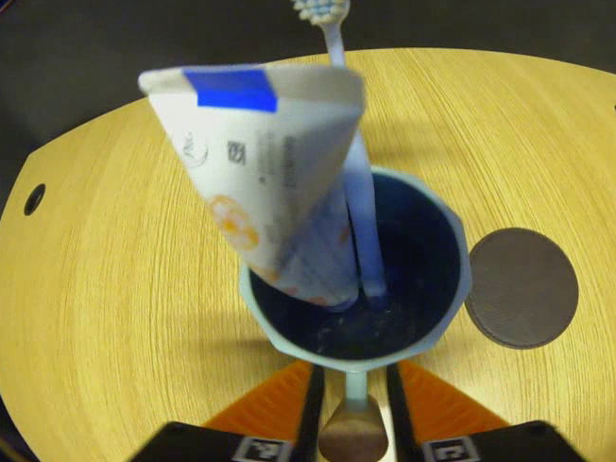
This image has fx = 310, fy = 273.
Question: Judging from the image, how far is the point at (122, 201) from the point at (128, 316) in millimetres?
Answer: I'd say 204 mm.

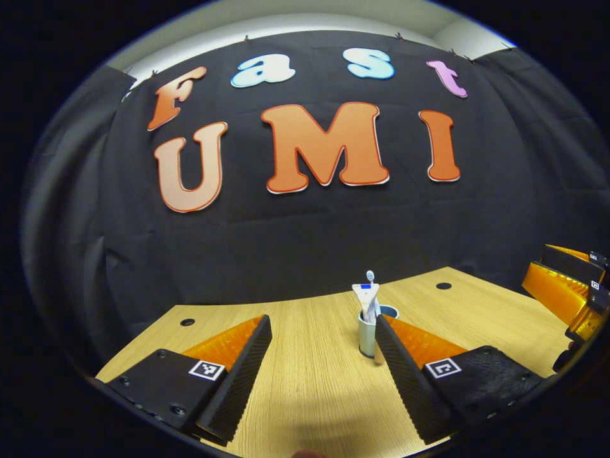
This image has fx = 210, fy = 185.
Question: Judging from the image, how far is the point at (381, 184) from the point at (200, 245) in millimetres?
Answer: I'd say 484 mm.

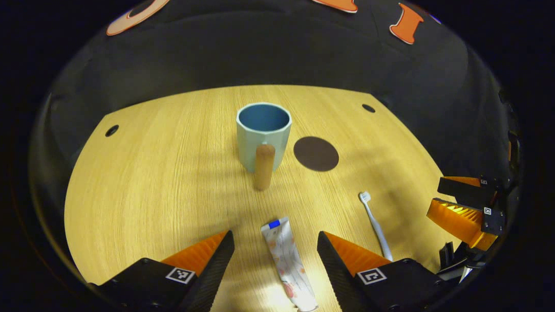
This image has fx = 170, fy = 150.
Question: Judging from the image, how far is the point at (384, 116) from the point at (337, 249) in millimetres?
Answer: I'd say 538 mm.

